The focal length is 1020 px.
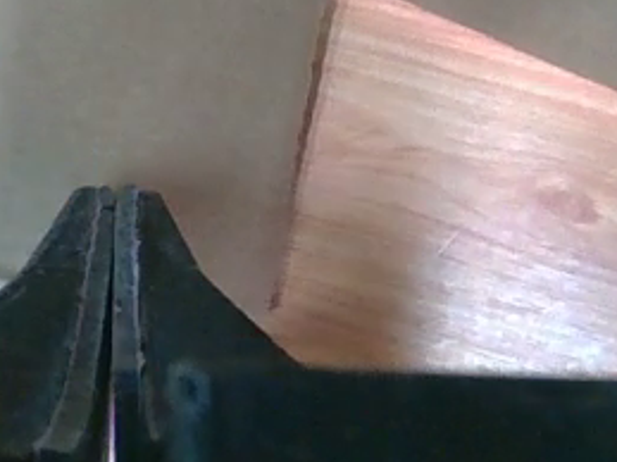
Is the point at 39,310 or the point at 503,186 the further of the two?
the point at 503,186

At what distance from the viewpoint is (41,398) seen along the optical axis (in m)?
0.08

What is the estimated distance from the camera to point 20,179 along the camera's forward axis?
17.7cm

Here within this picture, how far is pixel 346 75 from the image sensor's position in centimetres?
17.4

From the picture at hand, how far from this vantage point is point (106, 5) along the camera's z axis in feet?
0.58

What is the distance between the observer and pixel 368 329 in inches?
6.84

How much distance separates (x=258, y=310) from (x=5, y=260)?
4.5 centimetres

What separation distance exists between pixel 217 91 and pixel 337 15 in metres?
0.02

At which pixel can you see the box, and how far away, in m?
[136,82], 0.175 m

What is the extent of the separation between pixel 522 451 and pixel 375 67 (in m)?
0.14

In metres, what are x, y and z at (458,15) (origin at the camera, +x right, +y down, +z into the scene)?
(0.024, -0.035, 0.169)

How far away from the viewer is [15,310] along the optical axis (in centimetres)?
9.7

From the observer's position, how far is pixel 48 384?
80 millimetres

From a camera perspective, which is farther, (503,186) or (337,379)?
(503,186)

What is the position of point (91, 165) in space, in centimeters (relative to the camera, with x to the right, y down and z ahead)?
(-3.8, -1.1, 17.6)

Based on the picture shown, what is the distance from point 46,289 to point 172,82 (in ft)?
0.26

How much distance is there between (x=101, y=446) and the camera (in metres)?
0.08

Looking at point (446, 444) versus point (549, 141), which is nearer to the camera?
point (446, 444)
